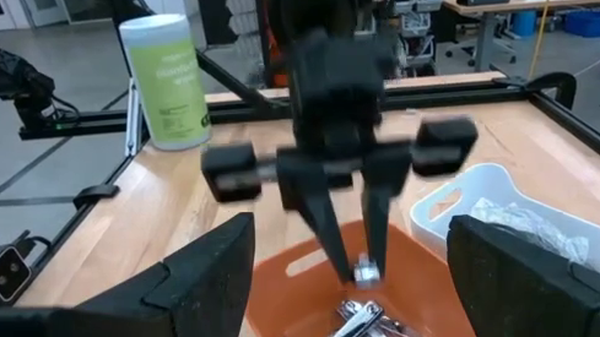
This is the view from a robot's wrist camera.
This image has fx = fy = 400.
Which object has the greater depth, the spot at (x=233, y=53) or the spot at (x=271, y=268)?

I'd go with the spot at (x=233, y=53).

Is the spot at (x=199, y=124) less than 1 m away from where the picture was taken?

Yes.

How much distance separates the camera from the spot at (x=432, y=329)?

Somewhere near 0.324 m.

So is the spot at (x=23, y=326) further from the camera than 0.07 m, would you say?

No.

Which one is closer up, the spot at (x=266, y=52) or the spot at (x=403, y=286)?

Going with the spot at (x=403, y=286).

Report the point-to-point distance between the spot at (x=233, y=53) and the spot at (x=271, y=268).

It's about 3.493 m.

